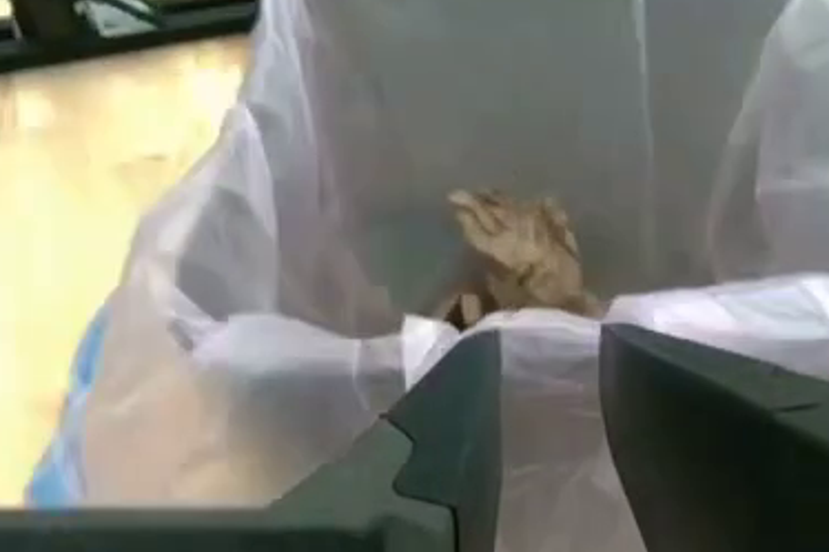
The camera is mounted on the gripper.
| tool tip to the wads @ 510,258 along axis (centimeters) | 16.1 |
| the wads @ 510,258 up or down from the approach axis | down |
